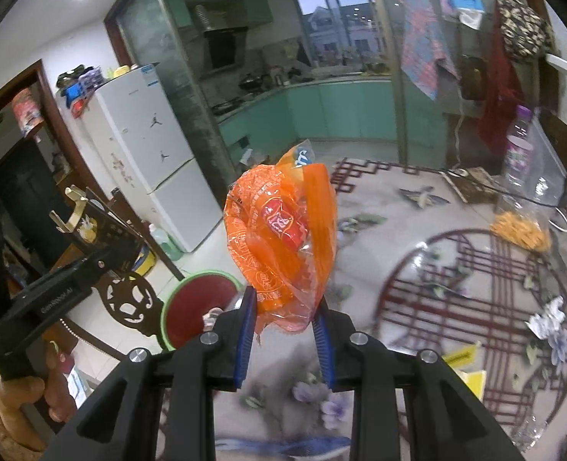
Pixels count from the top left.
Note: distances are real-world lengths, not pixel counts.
(1) How far would I have to move to get from the spot at pixel (429, 297) to the spot at pixel (438, 116) in a straight line? Answer in a sentence.
Solution: A straight line from the spot at pixel (429, 297) to the spot at pixel (438, 116) would be 36.6 inches long.
(2) the depth at the spot at pixel (427, 258)? Answer in a sentence.
Solution: From the viewpoint of this photo, the spot at pixel (427, 258) is 14.3 inches away.
(3) distance from camera to the spot at pixel (372, 133)? Answer in a sentence.
Solution: Looking through the camera, the spot at pixel (372, 133) is about 91.5 inches away.
